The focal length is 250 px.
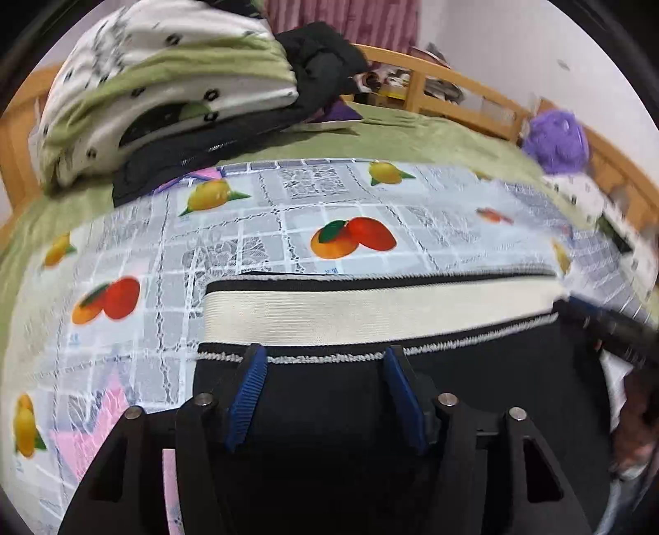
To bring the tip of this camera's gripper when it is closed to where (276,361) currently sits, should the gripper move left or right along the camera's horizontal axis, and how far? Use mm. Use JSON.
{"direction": "left", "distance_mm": 22}

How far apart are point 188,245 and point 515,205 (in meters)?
0.531

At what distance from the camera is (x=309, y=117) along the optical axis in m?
0.426

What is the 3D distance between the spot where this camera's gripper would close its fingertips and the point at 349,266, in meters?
0.100

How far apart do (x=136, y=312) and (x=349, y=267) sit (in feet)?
0.610

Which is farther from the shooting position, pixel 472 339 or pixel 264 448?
pixel 472 339

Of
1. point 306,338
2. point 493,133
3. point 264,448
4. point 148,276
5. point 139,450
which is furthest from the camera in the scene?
point 493,133

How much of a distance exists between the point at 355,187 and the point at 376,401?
26.9cm

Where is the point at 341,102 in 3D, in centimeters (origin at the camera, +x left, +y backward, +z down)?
(-3.8, -48.0, -43.1)

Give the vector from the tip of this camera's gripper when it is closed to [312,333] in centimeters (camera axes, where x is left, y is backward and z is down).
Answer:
(0.6, 1.3, -1.3)

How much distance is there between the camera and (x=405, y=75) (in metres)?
1.255

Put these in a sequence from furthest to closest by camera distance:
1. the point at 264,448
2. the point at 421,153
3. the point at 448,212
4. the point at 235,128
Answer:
the point at 421,153
the point at 235,128
the point at 448,212
the point at 264,448

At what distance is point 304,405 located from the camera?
10.4 cm

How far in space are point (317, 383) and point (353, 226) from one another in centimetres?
17.7

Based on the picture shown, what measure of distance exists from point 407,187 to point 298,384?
30.8 cm

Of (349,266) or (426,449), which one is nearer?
(426,449)

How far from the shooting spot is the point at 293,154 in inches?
14.90

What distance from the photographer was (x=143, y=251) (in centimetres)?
20.8

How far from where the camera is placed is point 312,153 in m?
0.391

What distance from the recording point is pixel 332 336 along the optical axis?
11.8 cm

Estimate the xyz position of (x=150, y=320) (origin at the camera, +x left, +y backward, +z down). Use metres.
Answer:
(0.137, -0.164, 0.027)

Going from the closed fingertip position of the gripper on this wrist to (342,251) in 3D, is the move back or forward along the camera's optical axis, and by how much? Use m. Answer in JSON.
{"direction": "forward", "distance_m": 0.094}

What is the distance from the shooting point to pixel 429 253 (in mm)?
235

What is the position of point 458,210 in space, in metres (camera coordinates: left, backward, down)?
(-0.182, -0.303, -0.104)

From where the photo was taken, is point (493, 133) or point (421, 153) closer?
point (421, 153)

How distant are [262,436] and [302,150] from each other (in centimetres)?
43.1

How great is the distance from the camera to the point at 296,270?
20.7 centimetres
